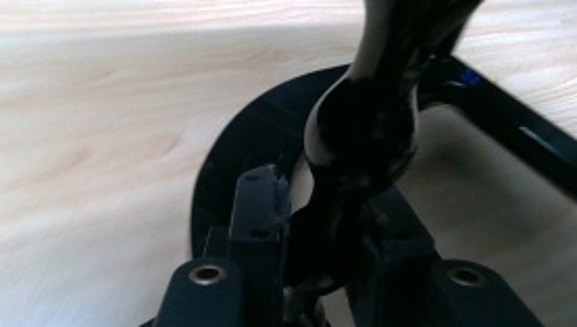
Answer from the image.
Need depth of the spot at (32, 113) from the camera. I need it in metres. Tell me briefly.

The depth is 0.213m.

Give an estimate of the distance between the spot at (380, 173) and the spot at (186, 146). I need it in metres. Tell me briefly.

About 0.154m.

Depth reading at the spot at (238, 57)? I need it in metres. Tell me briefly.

Around 0.284m.

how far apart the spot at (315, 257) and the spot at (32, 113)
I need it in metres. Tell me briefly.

My estimate is 0.183m.

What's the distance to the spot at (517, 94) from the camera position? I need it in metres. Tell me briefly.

Estimated at 0.314m.

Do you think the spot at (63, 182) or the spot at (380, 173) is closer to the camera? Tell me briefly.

The spot at (380, 173) is closer to the camera.

